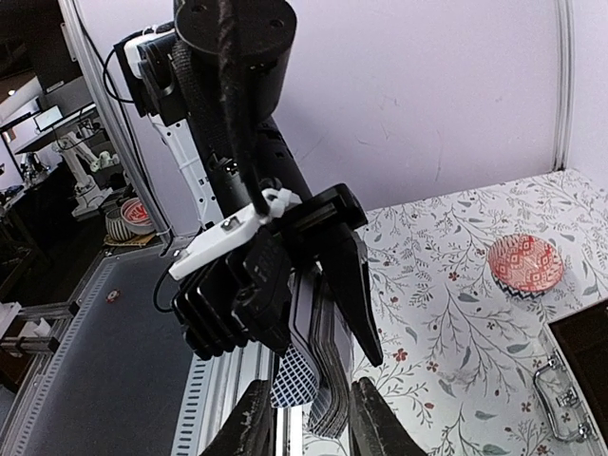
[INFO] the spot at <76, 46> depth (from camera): 48.6 centimeters
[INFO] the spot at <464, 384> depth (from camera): 32.6 centimeters
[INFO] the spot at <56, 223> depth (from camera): 306.9 centimeters
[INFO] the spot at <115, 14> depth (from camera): 47.6 centimeters
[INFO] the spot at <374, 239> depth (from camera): 59.6 centimeters
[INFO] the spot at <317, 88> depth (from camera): 60.0 centimeters
